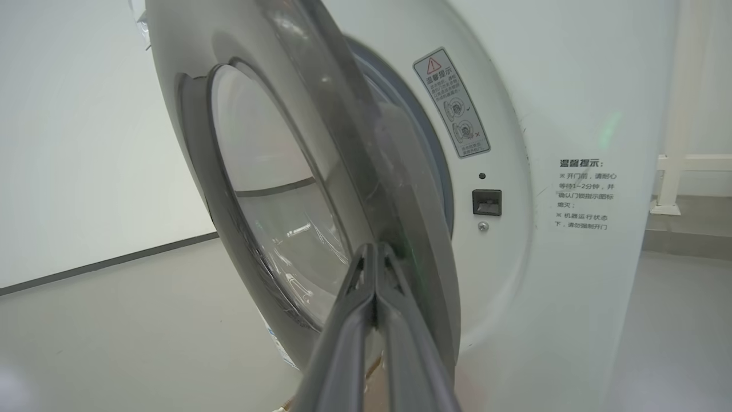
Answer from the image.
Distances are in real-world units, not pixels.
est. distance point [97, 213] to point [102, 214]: 0.02 metres
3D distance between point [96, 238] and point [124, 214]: 0.17 metres
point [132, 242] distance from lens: 1.42 metres
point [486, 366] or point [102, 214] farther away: point [102, 214]
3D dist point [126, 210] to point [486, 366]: 1.71 metres
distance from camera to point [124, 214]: 1.37 metres
